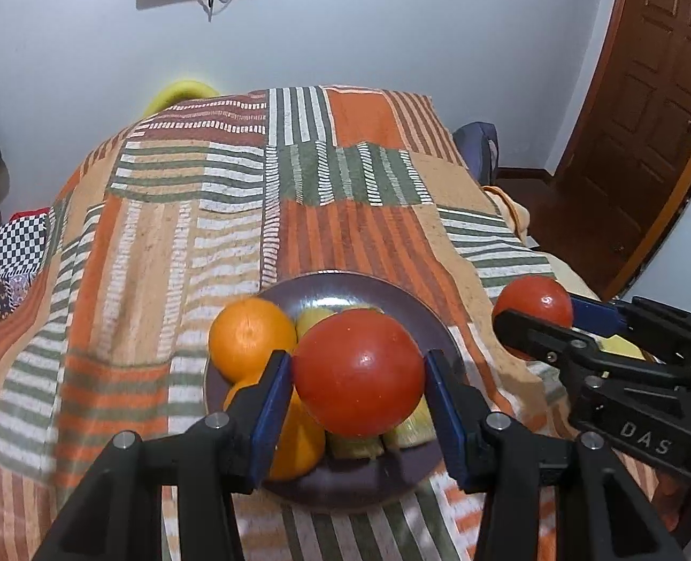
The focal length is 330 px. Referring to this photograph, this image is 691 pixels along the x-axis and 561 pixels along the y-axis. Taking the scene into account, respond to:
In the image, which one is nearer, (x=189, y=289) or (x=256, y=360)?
(x=256, y=360)

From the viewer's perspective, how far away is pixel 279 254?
12.49 inches

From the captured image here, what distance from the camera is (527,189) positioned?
5.861ft

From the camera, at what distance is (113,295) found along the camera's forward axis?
0.809 feet

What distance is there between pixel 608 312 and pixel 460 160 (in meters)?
0.460

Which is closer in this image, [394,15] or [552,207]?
[394,15]

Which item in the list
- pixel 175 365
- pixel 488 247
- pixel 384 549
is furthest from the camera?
pixel 488 247

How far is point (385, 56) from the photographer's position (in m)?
1.076

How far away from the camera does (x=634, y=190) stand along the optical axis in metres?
1.235

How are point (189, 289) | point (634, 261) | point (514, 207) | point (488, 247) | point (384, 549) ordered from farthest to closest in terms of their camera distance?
1. point (634, 261)
2. point (514, 207)
3. point (488, 247)
4. point (189, 289)
5. point (384, 549)

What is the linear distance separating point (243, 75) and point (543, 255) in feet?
3.660

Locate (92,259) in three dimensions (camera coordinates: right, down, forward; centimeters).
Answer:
(-24.2, -1.8, 24.5)

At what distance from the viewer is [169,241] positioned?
313 millimetres

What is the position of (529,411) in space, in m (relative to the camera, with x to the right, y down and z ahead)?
(0.149, 0.108, 0.223)

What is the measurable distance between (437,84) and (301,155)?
46.12 inches

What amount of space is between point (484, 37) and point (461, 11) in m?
0.187

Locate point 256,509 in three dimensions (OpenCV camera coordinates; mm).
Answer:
(-60, 150, 171)

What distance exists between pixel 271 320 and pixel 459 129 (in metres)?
1.436

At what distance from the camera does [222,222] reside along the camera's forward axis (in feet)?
1.134

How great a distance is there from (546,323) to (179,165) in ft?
1.328

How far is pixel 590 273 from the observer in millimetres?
1351

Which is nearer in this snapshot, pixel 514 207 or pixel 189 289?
pixel 189 289

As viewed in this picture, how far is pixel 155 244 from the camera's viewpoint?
30.8cm
